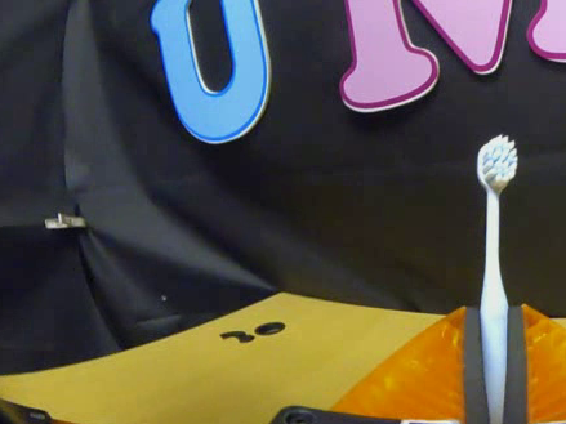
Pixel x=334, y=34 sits four hundred twenty-seven millimetres from the camera.
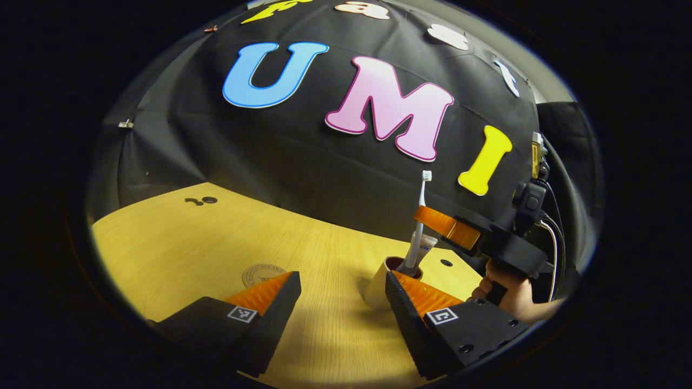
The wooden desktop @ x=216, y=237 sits two hundred eighty-four millimetres from the camera.
